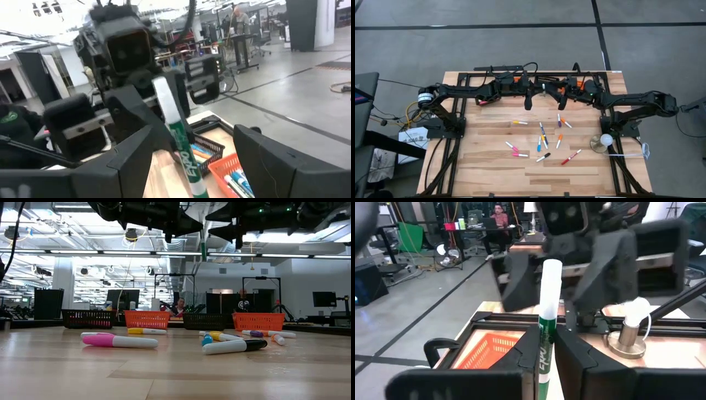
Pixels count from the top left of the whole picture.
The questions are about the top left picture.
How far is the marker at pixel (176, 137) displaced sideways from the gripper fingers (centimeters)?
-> 1.0 centimeters to the left
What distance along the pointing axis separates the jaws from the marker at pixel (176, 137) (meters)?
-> 0.005 meters
